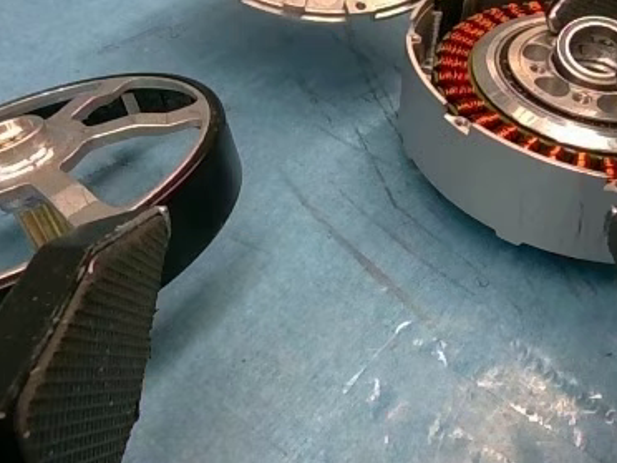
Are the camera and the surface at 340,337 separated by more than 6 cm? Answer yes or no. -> Yes.
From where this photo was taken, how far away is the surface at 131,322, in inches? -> The depth is 3.6 in.
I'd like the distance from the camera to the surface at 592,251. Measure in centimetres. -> Somewhere near 13.7 cm.
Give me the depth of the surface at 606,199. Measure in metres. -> It's roughly 0.126 m from the lens.
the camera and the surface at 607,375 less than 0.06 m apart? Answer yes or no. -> No.
